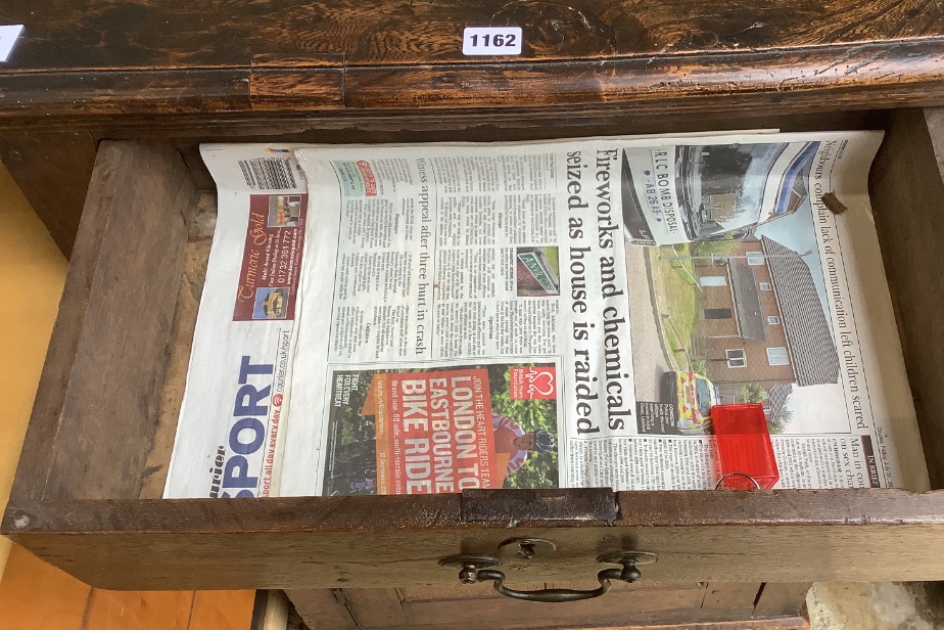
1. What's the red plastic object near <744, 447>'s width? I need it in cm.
around 3.1cm
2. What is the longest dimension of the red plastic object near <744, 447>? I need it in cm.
around 5.2cm
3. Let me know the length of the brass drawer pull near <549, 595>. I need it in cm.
around 10.3cm
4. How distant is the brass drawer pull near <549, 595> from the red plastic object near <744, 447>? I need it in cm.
around 14.3cm
